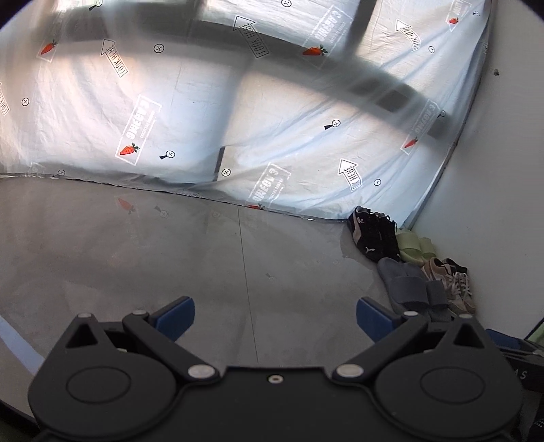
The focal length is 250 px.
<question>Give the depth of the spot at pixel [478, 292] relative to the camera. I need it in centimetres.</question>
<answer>about 67.5 centimetres</answer>
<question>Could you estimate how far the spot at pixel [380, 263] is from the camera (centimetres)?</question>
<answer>about 71.7 centimetres</answer>
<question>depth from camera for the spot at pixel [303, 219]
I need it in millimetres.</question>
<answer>about 835 millimetres</answer>
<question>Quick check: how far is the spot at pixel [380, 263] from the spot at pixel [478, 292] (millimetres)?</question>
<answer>about 422 millimetres</answer>
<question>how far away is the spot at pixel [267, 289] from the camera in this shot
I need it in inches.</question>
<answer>about 20.8 inches</answer>
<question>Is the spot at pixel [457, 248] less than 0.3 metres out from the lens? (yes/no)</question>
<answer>no</answer>
